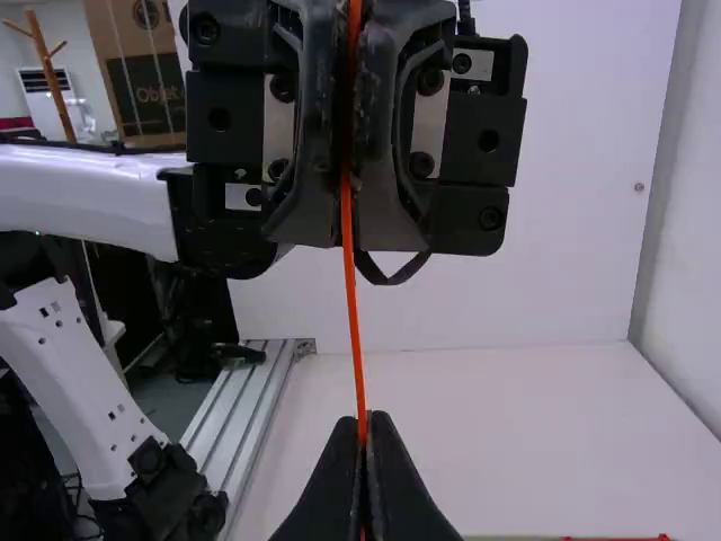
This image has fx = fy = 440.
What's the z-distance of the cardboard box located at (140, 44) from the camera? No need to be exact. Looks like 94 in.
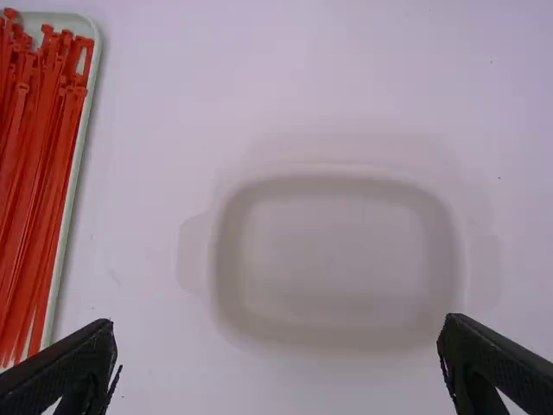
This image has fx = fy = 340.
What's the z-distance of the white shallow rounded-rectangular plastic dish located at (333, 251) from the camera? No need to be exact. Looks like 12 in.
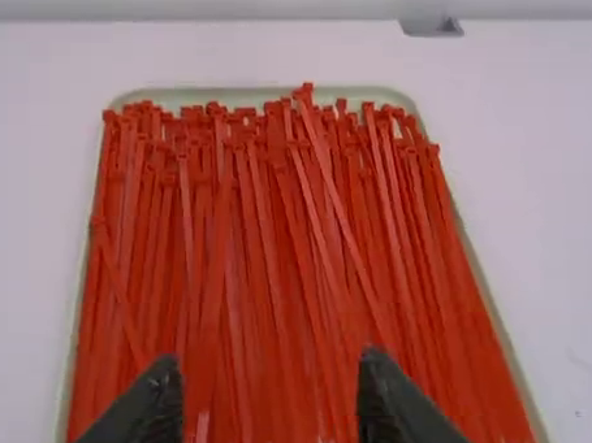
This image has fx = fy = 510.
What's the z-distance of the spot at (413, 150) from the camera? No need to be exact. Looks like 16 in.
